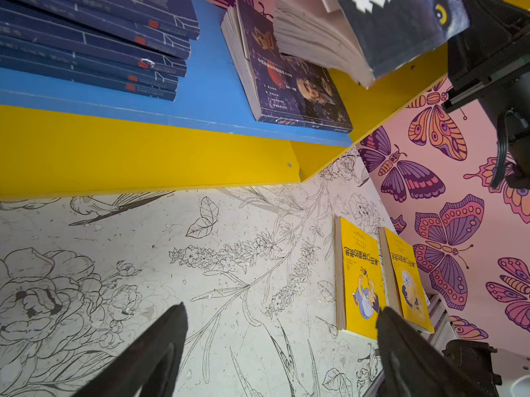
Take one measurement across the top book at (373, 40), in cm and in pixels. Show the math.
True size ~ 13.5 cm
Endpoints: (277, 40), (447, 40)
Apparent size = 447 - 277 = 170 px
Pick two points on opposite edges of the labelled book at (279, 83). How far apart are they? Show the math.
True size ~ 19.0 cm
Endpoints: (224, 36), (333, 130)
Apparent size = sqrt((333 - 224)**2 + (130 - 36)**2) = 144 px
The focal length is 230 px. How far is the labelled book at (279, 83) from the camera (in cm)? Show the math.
Depth = focal length * true size / apparent size = 230 * 19.0 / 144 = 30.3 cm
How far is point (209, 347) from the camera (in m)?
0.267
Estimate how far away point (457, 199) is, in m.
0.612
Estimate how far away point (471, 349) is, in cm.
36.3
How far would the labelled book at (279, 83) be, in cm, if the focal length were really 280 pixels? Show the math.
Depth = focal length * true size / apparent size = 280 * 19.0 / 144 = 36.9 cm
